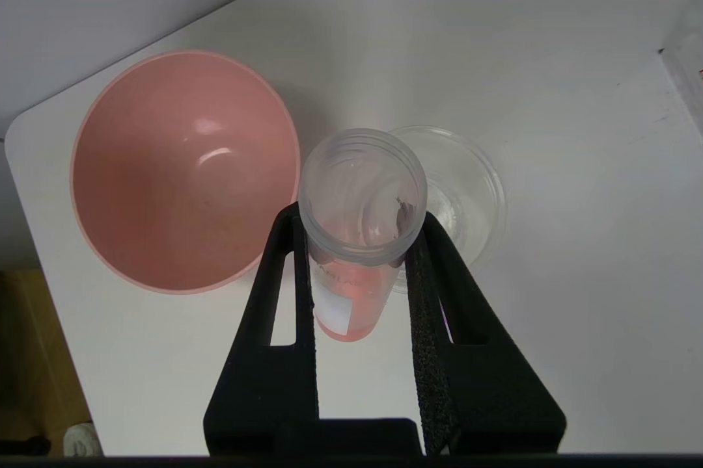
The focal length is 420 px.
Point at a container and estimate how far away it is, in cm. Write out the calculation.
Pixel: (462, 195)
Edge pixels: (431, 126), (491, 252)
Apparent span = √((491 - 431)² + (252 - 126)²) = 140 px
Real span ≈ 10.1 cm
Depth = focal length · real span / apparent span = 420 · 10.1 / 140 = 30.3 cm
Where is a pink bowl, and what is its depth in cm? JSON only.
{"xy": [182, 169], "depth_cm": 32.1}
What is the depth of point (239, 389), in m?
0.071
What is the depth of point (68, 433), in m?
1.077
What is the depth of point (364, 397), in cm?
30.7
